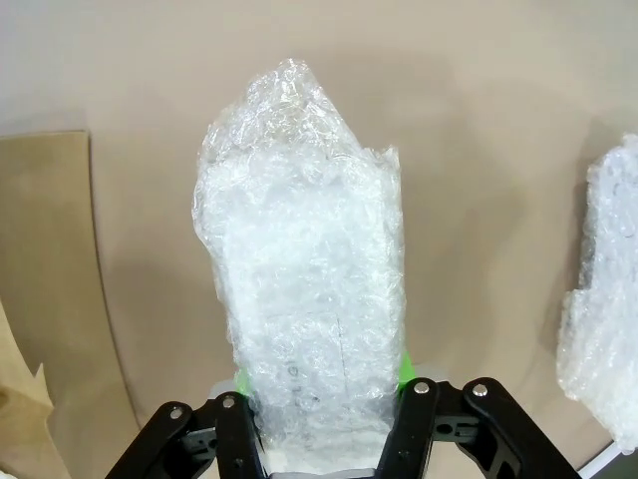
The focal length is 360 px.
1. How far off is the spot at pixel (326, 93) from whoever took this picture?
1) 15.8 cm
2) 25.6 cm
1
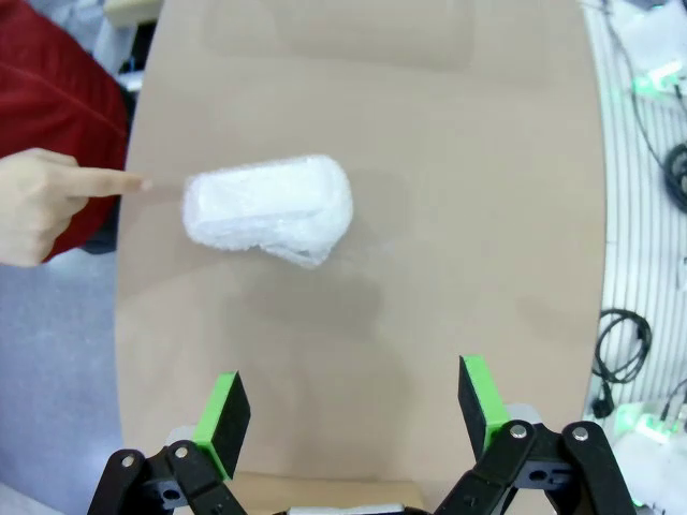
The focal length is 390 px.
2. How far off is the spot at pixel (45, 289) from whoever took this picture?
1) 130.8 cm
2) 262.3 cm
1
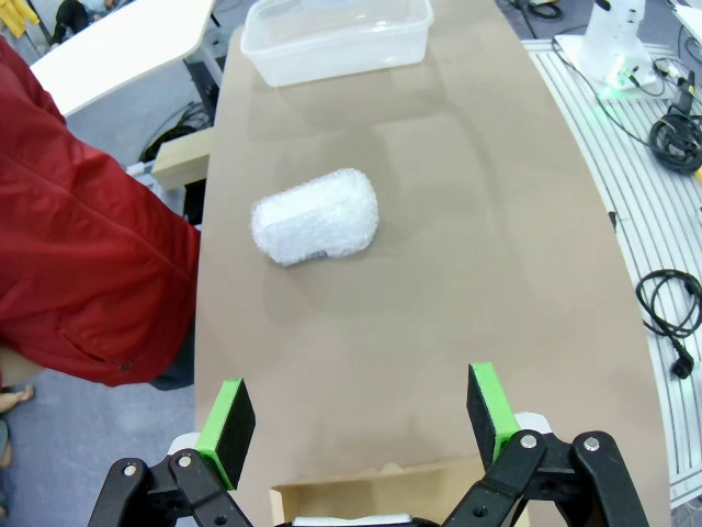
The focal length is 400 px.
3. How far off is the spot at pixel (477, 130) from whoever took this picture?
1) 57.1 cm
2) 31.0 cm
1
